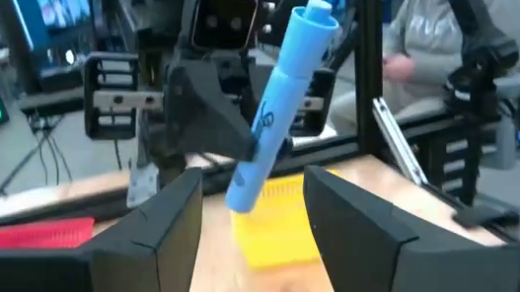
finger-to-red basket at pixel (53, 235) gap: 441 millimeters
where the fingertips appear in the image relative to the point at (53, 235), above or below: above
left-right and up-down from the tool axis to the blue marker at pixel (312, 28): right by 24 millimeters, up by 48 millimeters
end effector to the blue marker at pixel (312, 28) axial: 26 millimeters
